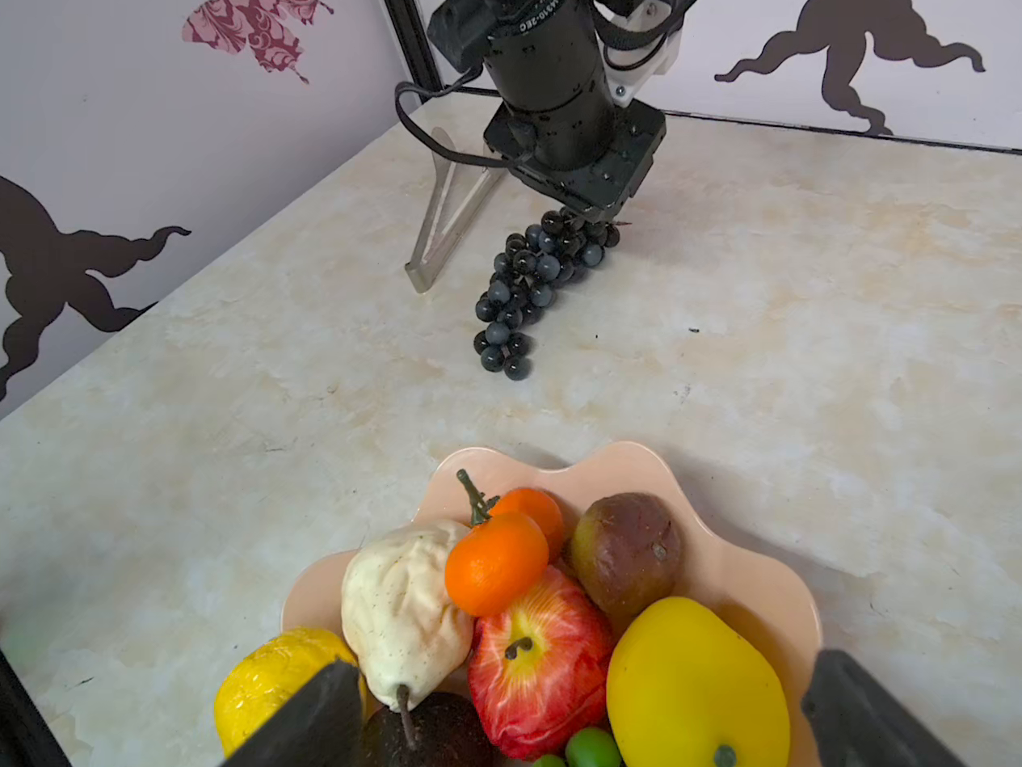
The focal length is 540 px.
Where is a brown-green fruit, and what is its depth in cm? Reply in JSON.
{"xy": [624, 554], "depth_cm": 23.2}
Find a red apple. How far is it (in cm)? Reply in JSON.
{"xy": [543, 646], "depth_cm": 22.1}
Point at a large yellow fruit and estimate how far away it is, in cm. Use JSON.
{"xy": [694, 693], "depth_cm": 17.7}
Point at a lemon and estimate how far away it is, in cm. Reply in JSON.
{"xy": [290, 659], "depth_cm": 21.6}
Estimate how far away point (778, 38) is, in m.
0.568
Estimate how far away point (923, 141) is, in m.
0.548
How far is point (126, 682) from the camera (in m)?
0.319
